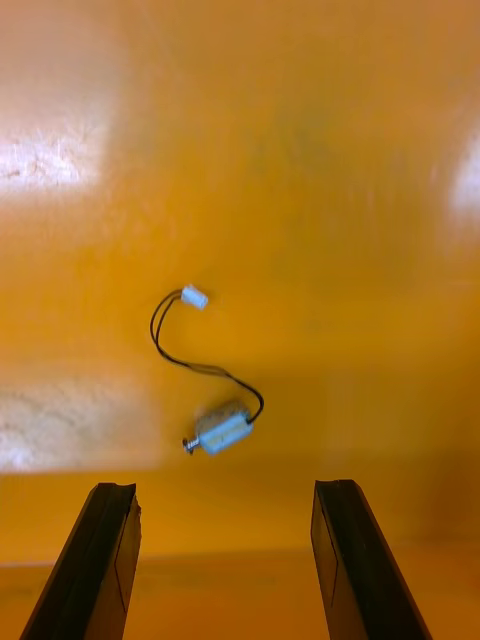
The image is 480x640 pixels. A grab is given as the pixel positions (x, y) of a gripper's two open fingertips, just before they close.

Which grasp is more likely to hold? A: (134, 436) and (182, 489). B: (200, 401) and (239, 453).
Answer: B

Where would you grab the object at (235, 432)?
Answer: [[193, 399], [242, 456]]

